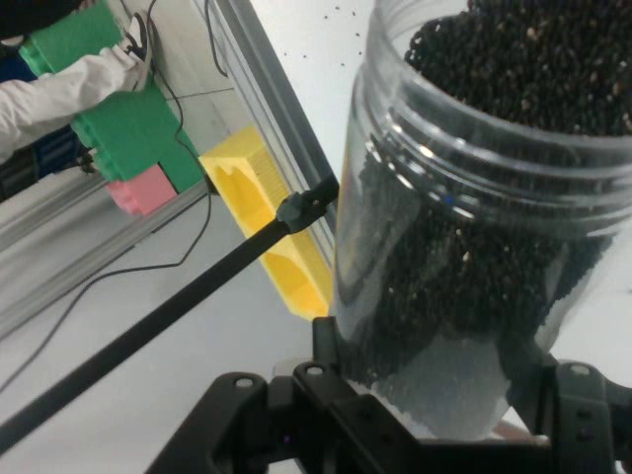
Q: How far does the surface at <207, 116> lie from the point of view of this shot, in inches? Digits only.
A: 71.7
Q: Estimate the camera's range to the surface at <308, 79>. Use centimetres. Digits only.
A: 50.1
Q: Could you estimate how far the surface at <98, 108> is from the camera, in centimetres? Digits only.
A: 181.8
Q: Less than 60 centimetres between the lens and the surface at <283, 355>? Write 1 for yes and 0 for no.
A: 0
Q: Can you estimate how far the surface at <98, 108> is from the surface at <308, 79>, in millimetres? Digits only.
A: 1492
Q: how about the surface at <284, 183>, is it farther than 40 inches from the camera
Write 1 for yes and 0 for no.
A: 0
